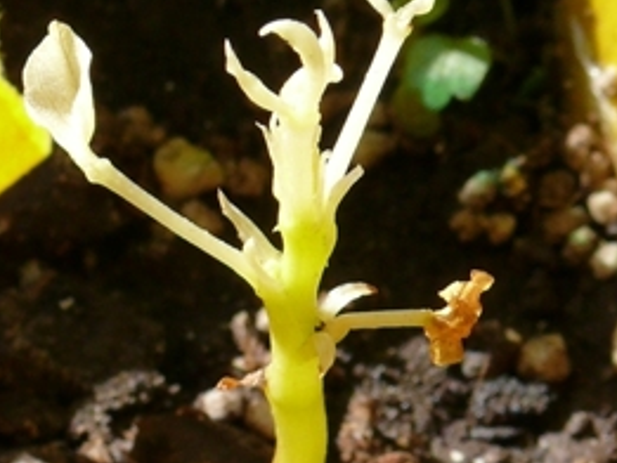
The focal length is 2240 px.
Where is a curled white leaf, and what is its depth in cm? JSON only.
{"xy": [62, 90], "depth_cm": 18.4}
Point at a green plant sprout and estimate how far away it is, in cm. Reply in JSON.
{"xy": [280, 270], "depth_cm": 18.9}
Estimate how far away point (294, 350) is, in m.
0.191
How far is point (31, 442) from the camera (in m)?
0.238
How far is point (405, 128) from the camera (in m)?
0.269
